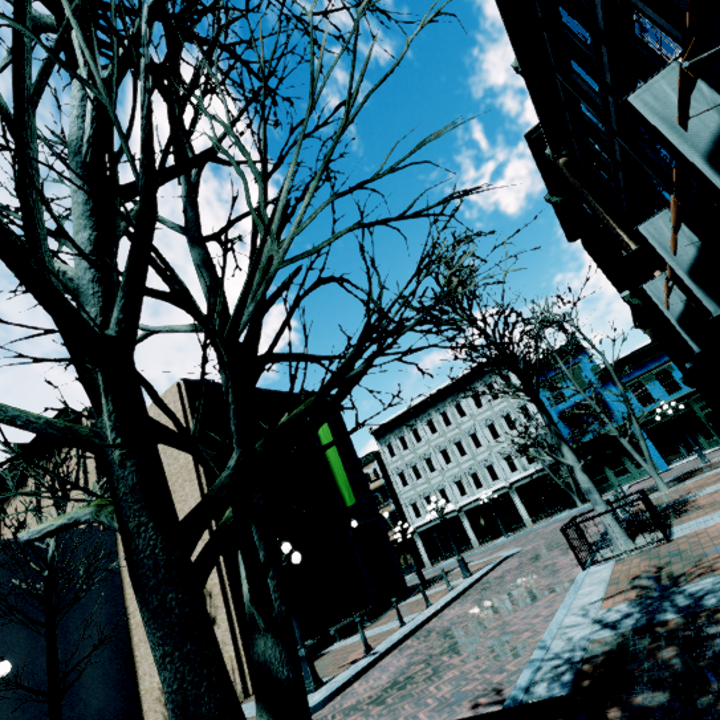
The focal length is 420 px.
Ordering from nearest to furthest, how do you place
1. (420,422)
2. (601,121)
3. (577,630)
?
(577,630), (601,121), (420,422)

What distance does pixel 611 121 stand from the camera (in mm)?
11055

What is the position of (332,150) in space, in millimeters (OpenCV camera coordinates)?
(-95, -723, 1473)

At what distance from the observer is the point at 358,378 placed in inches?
122

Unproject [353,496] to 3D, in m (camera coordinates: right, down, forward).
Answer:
(-0.31, 6.87, 21.32)

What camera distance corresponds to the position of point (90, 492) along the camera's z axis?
8.74 feet

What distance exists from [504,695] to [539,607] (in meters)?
4.13

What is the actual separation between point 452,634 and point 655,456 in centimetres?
2593

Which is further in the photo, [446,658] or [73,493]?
[73,493]

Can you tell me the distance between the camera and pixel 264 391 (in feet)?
72.9

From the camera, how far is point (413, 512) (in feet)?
129

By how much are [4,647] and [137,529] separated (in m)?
19.5

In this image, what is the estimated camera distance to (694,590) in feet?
19.3

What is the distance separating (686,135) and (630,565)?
8.18m

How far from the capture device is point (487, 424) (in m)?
36.6

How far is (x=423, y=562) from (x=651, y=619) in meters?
38.6

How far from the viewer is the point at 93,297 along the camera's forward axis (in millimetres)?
2090

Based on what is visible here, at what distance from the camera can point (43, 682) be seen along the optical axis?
15.0 meters

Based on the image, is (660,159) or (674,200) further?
(660,159)

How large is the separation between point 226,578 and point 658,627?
45.1 ft

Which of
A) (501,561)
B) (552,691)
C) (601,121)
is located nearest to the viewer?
(552,691)

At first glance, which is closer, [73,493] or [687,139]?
[687,139]

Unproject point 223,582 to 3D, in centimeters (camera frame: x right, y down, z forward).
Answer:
(-479, 786, 1512)
